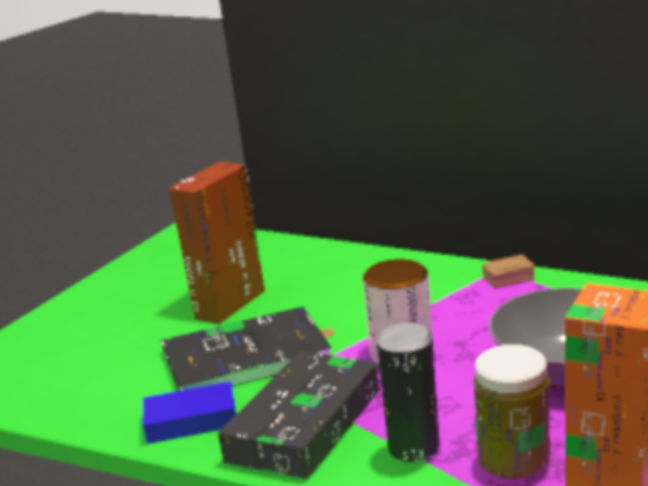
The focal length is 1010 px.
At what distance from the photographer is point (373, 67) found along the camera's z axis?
1603 millimetres

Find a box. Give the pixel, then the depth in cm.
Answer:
(187,412), 108.6 cm

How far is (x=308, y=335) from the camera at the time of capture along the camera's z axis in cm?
122.2

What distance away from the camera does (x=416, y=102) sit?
62.55 inches

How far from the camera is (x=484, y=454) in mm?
947

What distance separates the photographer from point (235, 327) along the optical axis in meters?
1.26

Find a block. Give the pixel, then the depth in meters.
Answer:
(509,272), 1.309 meters

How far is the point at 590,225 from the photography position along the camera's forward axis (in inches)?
59.86
